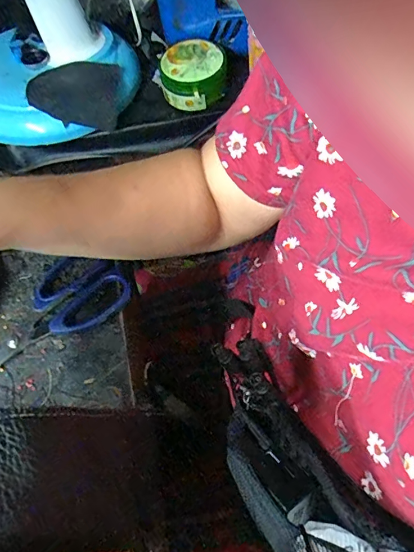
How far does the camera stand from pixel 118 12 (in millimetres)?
756

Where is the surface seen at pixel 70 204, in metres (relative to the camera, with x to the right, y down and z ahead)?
(-0.092, -0.048, 0.283)

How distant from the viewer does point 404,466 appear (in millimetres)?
233

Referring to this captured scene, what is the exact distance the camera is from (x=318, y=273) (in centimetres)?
28.1

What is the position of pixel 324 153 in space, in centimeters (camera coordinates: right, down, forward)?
(7.0, -7.3, 24.9)

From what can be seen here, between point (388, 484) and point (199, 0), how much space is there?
0.676 m

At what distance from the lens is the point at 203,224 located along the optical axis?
36.1cm

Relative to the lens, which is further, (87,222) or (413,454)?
(87,222)

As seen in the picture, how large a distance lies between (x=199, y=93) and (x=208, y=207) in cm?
33.2

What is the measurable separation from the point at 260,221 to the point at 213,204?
43 millimetres

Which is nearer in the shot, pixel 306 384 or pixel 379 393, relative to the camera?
pixel 379 393

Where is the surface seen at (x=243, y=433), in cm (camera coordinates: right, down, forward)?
(3.3, 14.4, 38.3)

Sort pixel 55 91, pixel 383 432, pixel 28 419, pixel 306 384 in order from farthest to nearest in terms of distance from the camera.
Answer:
pixel 55 91, pixel 306 384, pixel 383 432, pixel 28 419

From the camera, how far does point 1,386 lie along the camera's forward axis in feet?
1.159

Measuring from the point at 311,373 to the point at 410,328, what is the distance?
0.126 meters

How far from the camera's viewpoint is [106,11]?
73.3cm

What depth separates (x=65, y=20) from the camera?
667 mm

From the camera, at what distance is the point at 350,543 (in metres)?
0.375

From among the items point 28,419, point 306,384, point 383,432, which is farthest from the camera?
point 306,384

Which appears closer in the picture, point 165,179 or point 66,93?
point 165,179

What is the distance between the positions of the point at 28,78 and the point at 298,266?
57.3 cm

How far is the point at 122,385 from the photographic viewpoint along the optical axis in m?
0.346

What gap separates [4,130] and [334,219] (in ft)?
1.835
